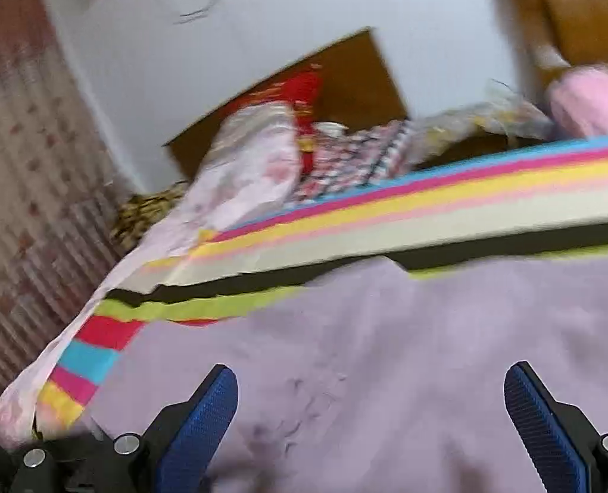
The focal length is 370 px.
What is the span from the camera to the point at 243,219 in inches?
46.07

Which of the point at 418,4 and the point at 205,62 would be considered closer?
the point at 418,4

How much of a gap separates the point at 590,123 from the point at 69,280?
100.51 inches

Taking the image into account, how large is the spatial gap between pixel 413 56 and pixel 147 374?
5.231ft

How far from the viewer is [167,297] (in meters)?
0.59

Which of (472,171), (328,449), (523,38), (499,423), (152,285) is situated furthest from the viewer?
(523,38)

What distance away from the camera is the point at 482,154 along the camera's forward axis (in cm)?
116.7

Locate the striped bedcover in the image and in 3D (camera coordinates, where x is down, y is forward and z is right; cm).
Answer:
(460, 188), at (-7.4, 41.8, 19.0)

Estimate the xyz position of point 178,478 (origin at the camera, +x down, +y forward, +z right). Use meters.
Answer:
(0.054, 0.072, -0.033)

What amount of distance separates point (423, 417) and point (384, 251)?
21.2 cm

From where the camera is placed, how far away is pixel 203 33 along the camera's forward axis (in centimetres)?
174.0

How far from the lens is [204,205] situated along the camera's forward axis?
5.387ft

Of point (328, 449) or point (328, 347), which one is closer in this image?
point (328, 449)

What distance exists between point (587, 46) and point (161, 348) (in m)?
1.56

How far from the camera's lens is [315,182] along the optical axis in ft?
4.46

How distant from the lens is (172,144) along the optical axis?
224.3 centimetres

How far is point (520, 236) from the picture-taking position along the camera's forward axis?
11.30 inches

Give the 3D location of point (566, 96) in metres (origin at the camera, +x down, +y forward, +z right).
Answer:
(-0.495, 0.857, 0.781)
